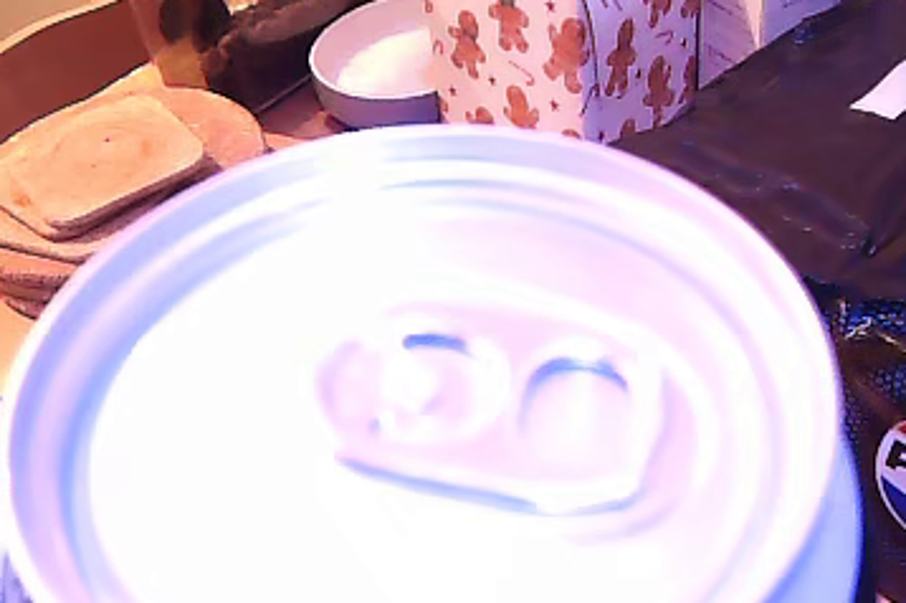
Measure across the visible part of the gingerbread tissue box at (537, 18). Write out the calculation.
True span ≈ 14.4 cm
Edges: (430, 17), (698, 21)
Span in pixels = √((698 − 430)² + (21 − 17)²) = 268 px
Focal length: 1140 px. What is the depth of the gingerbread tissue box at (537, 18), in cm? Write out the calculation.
Distance from the camera = focal length × true span / span in pixels = 1140 × 14.4 / 268 = 61.3 cm
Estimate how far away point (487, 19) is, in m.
0.60
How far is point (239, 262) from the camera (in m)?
0.10
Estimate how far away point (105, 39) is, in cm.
84.7
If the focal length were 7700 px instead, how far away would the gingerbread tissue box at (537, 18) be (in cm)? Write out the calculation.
Distance from the camera = focal length × true span / span in pixels = 7700 × 14.4 / 268 = 413.7 cm
